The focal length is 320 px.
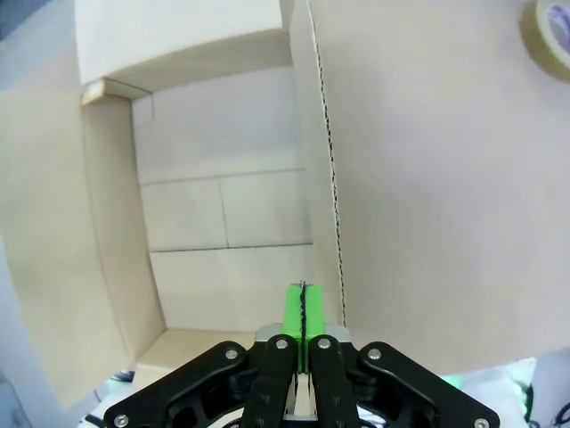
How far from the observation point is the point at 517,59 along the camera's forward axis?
0.30 metres

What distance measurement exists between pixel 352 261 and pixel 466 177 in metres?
0.17

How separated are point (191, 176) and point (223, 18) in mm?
209

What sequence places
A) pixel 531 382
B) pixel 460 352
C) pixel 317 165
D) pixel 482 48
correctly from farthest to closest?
pixel 531 382
pixel 460 352
pixel 482 48
pixel 317 165

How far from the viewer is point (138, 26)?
0.26m

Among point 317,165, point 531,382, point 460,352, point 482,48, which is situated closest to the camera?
point 317,165

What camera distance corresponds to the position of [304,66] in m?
0.25

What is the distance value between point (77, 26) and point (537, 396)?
1093mm

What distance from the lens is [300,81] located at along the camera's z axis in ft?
0.84

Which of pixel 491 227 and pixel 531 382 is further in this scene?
pixel 531 382

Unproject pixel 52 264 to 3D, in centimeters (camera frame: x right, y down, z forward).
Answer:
(-24.6, 4.5, 27.5)

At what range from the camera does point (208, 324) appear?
0.44m

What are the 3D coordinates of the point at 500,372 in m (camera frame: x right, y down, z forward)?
(0.444, 0.313, 0.509)

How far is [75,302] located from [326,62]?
400 mm

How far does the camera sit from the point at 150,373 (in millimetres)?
355

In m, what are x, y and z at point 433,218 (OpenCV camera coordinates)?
(0.177, -0.003, 0.360)

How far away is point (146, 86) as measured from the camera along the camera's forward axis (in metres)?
0.36

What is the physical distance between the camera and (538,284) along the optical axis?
1.134ft

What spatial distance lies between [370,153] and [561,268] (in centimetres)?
33.2

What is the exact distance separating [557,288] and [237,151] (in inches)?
19.35

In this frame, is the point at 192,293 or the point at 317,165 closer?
the point at 317,165

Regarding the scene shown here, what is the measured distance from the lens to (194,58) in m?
0.30
